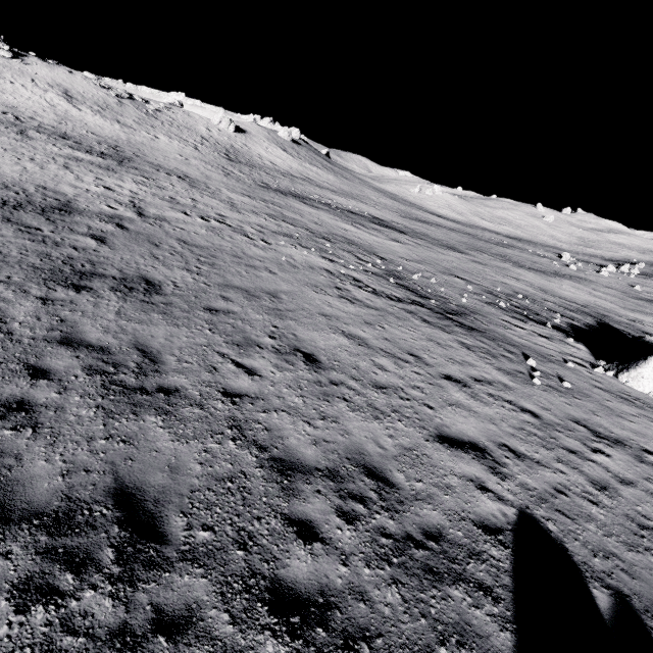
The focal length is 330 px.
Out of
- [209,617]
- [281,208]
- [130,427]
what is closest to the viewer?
[209,617]

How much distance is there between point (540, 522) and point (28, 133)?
38.1 m

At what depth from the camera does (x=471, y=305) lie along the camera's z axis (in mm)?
19047

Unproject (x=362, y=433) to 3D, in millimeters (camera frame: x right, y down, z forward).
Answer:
(827, 2434, 7453)

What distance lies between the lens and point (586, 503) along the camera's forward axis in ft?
24.5

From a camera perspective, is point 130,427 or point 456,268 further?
point 456,268

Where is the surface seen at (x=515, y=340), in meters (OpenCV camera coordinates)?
(9.16, 0.67, 15.80)

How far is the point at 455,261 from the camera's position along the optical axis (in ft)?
98.8

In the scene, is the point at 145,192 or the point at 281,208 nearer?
the point at 145,192

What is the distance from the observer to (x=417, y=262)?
2520cm

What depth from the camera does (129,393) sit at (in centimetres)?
654

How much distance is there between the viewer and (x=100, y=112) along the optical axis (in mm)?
39719

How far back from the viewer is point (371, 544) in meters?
5.23

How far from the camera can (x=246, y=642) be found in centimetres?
374

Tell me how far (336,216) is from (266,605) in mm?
32646

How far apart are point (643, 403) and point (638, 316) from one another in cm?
2480

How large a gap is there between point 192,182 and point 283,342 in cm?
2329

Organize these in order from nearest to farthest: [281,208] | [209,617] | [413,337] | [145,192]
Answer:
[209,617] → [413,337] → [145,192] → [281,208]

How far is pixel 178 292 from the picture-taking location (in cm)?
1093

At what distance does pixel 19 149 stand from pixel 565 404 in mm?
32772

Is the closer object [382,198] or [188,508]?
[188,508]

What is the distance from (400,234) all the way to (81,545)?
116ft

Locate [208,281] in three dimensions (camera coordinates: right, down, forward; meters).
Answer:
(-4.45, -1.71, 12.33)
